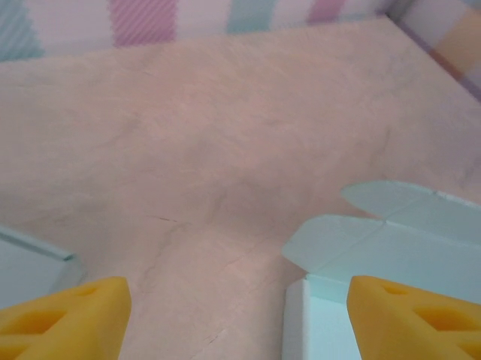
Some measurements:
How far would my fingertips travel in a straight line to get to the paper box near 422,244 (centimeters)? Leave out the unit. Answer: 14.2
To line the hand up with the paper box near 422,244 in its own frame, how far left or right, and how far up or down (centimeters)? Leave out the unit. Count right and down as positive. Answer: [11.3, 4.1]
